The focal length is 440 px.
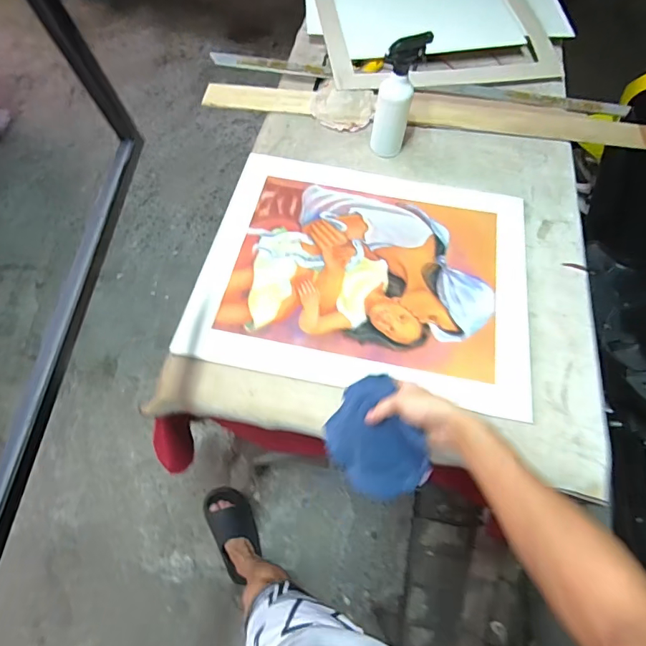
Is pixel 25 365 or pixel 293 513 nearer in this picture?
pixel 293 513

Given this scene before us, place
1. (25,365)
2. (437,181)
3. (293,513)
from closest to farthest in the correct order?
(437,181) < (293,513) < (25,365)

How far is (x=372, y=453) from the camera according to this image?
0.53 metres

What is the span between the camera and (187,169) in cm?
204.1

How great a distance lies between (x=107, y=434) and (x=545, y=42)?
173.4 cm

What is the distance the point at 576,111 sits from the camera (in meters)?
1.09

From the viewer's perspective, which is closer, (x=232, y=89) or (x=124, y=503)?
(x=232, y=89)

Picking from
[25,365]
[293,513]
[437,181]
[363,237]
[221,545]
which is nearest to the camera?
[363,237]

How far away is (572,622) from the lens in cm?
34.4

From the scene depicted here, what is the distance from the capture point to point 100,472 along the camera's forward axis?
1.36 meters

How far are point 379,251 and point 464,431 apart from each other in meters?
0.46

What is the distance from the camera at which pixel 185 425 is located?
0.92m

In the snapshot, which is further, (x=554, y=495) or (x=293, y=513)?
(x=293, y=513)

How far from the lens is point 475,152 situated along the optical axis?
1006mm

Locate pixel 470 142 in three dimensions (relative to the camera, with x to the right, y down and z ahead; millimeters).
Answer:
(348, -426, 1024)

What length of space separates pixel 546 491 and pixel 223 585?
1.12m

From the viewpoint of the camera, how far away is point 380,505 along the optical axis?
4.326 feet

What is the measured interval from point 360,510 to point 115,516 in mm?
740

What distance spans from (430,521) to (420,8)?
4.837 feet

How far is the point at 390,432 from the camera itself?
520mm

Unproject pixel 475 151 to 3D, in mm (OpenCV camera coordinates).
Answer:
(354, -397, 1008)

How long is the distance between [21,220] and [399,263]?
1781 mm

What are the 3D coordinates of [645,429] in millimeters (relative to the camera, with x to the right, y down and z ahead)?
(767, 253, 1035)
